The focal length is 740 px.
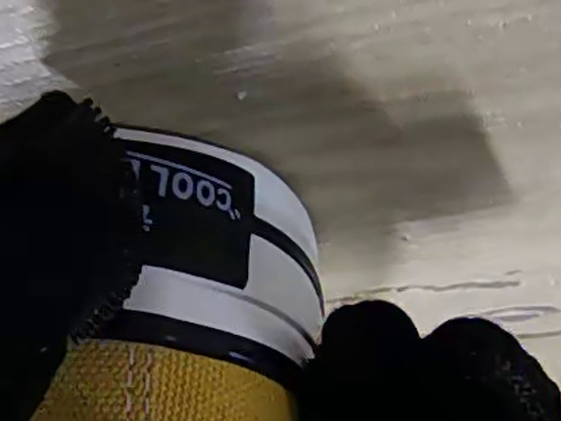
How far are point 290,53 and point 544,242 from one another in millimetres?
70

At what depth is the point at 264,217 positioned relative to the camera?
0.114 meters

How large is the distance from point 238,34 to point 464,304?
0.101 metres

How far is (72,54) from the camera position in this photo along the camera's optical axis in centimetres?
9.6

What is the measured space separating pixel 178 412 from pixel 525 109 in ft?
0.205

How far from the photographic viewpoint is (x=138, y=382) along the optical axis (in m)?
0.098

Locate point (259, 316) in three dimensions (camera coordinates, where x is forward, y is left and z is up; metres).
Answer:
(0.109, 0.003, -0.016)

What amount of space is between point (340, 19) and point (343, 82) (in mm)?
12

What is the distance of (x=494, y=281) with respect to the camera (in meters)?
0.157

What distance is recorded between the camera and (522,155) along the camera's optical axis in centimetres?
11.3

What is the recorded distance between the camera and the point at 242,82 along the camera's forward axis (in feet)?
0.328

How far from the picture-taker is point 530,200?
0.125 m

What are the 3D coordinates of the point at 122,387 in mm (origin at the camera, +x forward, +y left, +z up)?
(98, 22, -24)

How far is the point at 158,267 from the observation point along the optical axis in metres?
0.102

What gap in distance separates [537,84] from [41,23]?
0.062 meters

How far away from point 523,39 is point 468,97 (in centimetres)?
1.2

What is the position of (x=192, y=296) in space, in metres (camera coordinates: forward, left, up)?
(0.103, 0.013, -0.012)

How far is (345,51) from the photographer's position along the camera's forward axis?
94 mm
